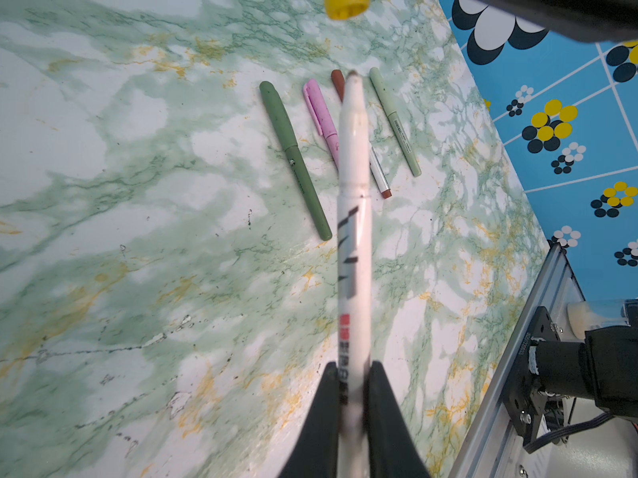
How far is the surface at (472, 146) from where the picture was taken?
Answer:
The surface at (472, 146) lies at roughly 42.3 centimetres from the camera.
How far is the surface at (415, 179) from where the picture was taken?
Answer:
The surface at (415, 179) lies at roughly 32.3 centimetres from the camera.
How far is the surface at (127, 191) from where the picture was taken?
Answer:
The surface at (127, 191) lies at roughly 17.7 centimetres from the camera.
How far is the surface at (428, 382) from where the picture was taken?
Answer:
The surface at (428, 382) lies at roughly 26.2 centimetres from the camera.
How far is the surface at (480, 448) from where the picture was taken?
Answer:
The surface at (480, 448) lies at roughly 27.7 centimetres from the camera.
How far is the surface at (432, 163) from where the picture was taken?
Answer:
The surface at (432, 163) lies at roughly 34.8 centimetres from the camera.
